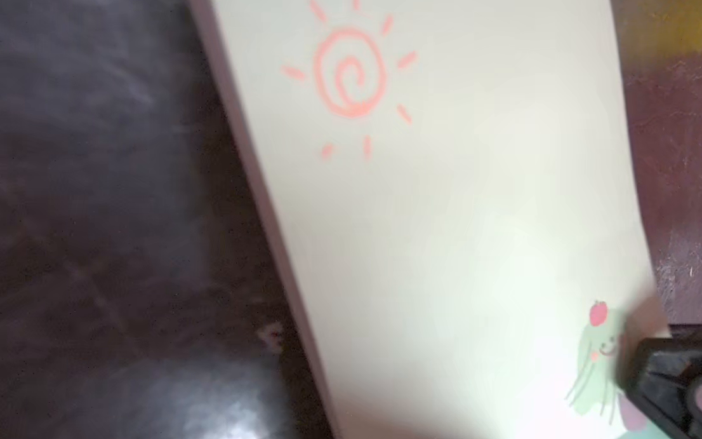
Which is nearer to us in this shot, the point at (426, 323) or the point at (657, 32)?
Should be the point at (426, 323).
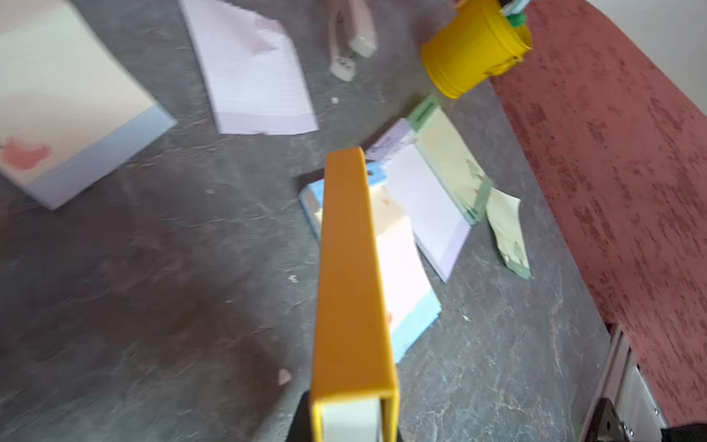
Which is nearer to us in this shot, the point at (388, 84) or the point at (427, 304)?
Should be the point at (427, 304).
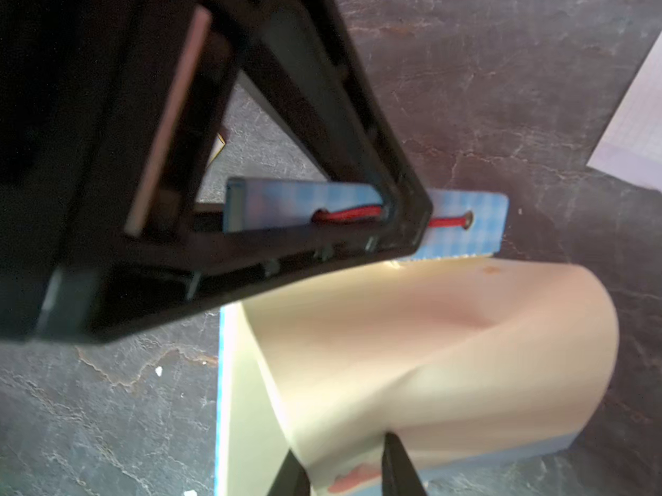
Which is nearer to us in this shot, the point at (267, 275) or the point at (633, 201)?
Should be the point at (267, 275).
